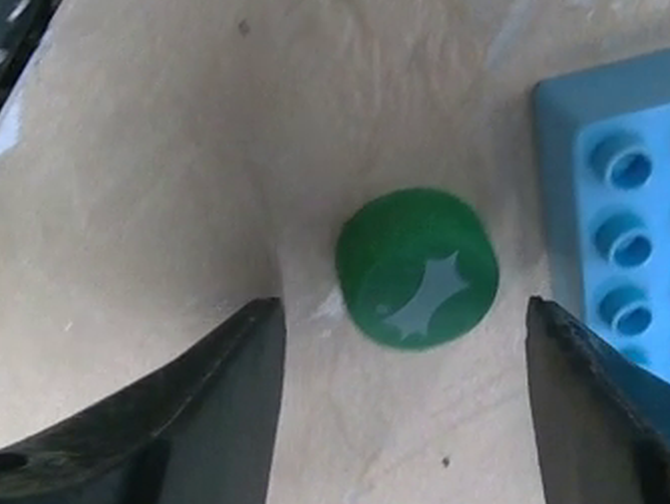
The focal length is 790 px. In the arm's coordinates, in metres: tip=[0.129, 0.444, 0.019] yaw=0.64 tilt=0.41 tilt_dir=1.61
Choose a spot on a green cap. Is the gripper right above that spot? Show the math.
Green cap: pixel (416, 254)
Going straight down, the gripper lands at: (403, 315)
Error right in the picture: about 0.001 m
Error up in the picture: about 0.018 m
Picture right, in the arm's axes = (cos(yaw), sin(yaw)) = (cos(0.64), sin(0.64)) = (0.802, 0.597)
Picture up, in the arm's axes = (-sin(yaw), cos(yaw)) = (-0.597, 0.802)
Move = error right * picture right + error up * picture up = 0.001 * (0.802, 0.597) + 0.018 * (-0.597, 0.802) = (-0.010, 0.015) m
New position = tip + move = (0.129, 0.444) + (-0.010, 0.015) = (0.119, 0.459) m
Distance to move = sqrt((-0.010)^2 + 0.015^2) = 0.018 m
Lined up (within 0.02 m)? 0.018 < 0.02, so yes
